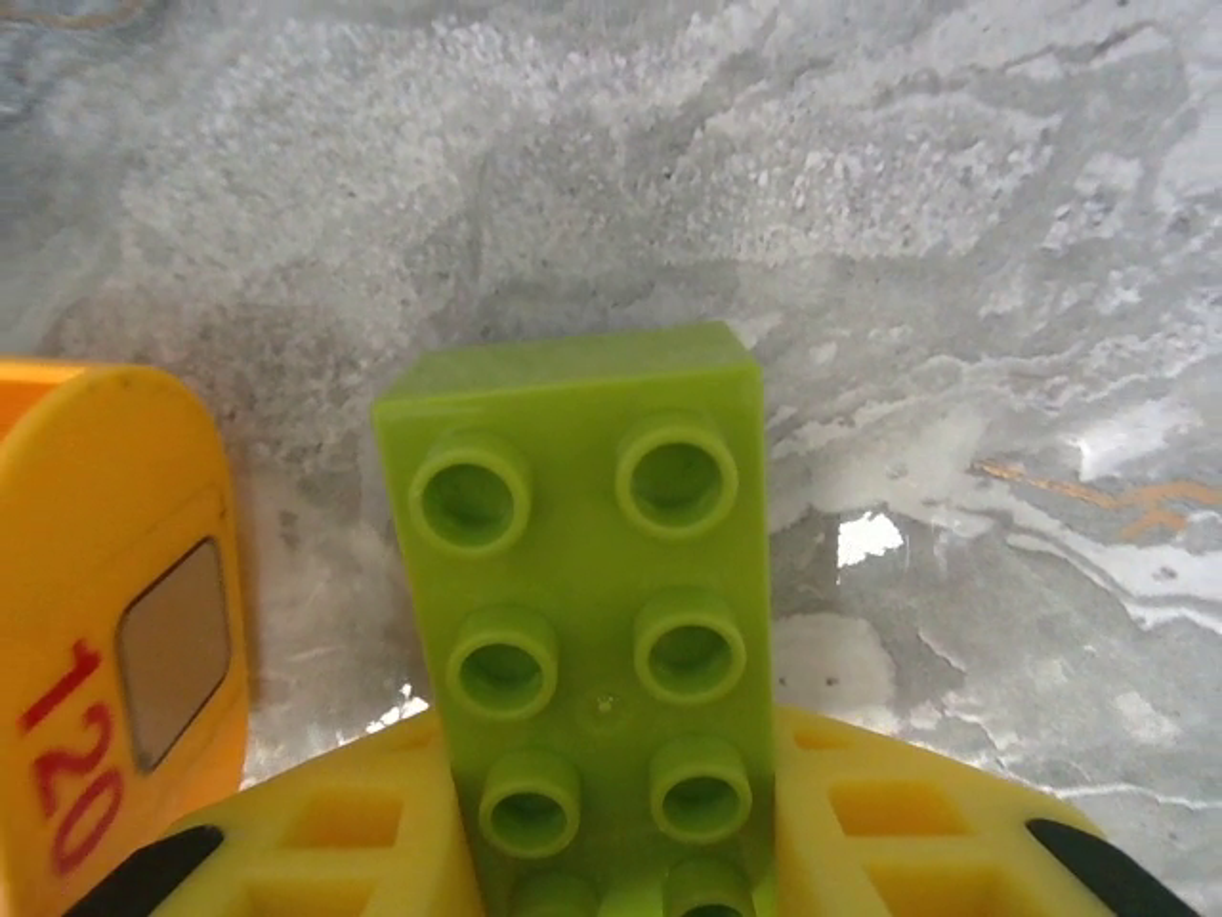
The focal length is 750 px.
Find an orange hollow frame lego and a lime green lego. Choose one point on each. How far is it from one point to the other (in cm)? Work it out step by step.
Orange hollow frame lego: at (125, 696), depth ≈ 6.7 cm
Lime green lego: at (575, 478), depth ≈ 6.3 cm
Difference across the image ≈ 4.6 cm
Depth difference = 6.7 − 6.3 = 0.4 cm
Straight-line distance = √(difference across the image² + depth difference²) = √(4.6² + 0.4²) = 4.6 cm
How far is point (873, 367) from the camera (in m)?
0.09
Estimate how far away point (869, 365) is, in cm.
8.7
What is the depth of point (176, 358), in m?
0.09
